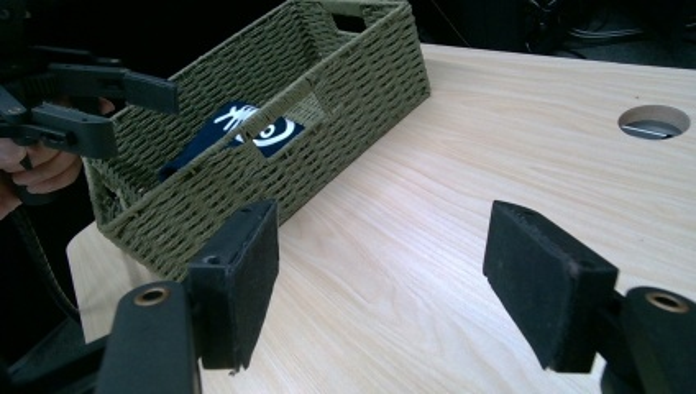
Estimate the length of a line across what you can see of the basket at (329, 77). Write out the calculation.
Real span ≈ 37.7 cm
Edges: (104, 233), (413, 22)
Apparent span = √((413 − 104)² + (233 − 22)²) = 374 px
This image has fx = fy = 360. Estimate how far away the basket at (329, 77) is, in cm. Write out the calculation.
Distance = focal length × real span ÷ apparent span = 360 × 37.7 ÷ 374 = 36.3 cm
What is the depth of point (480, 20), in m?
1.337
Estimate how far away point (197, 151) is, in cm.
48.6
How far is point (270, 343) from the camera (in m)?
0.307
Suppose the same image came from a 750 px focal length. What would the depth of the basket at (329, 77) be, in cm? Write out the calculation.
Distance = focal length × real span ÷ apparent span = 750 × 37.7 ÷ 374 = 75.6 cm
